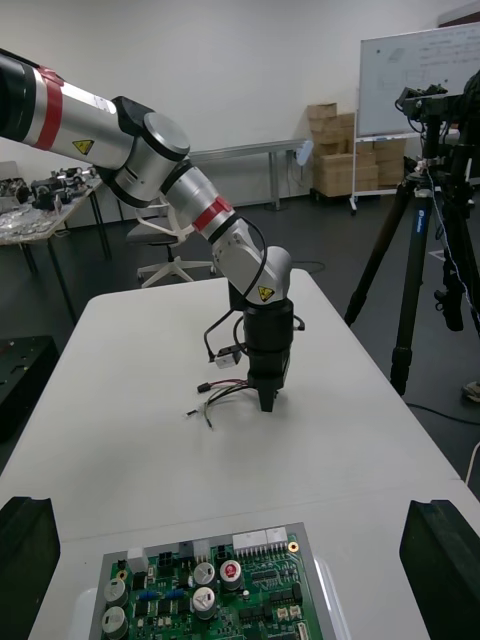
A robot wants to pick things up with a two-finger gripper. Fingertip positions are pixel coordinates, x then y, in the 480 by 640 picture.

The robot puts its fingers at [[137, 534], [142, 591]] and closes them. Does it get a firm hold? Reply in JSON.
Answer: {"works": true}

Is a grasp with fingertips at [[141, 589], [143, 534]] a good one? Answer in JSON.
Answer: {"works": true}

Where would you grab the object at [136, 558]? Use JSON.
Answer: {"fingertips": [[138, 543], [139, 580]]}

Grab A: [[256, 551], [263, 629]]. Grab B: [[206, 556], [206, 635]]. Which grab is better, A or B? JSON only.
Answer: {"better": "B", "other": "misses"}

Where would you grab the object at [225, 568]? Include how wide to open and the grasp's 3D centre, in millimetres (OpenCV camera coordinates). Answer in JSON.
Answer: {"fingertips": [[177, 602], [252, 566]], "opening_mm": 69, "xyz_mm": [-16, 225, 333]}

